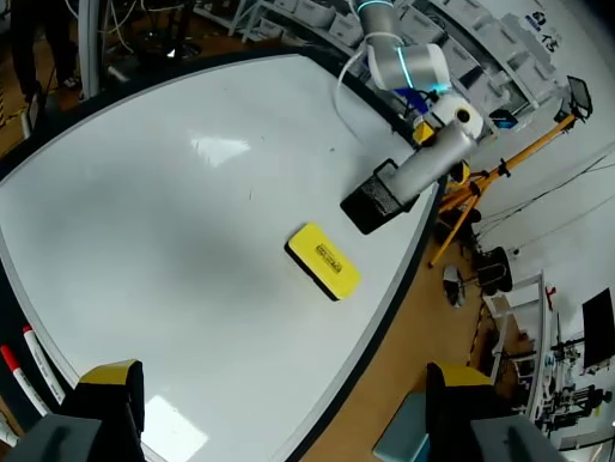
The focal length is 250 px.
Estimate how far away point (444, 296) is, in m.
1.692
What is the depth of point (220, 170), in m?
0.350
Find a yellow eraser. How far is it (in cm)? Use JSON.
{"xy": [309, 245], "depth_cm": 33.1}
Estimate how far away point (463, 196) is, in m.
1.508
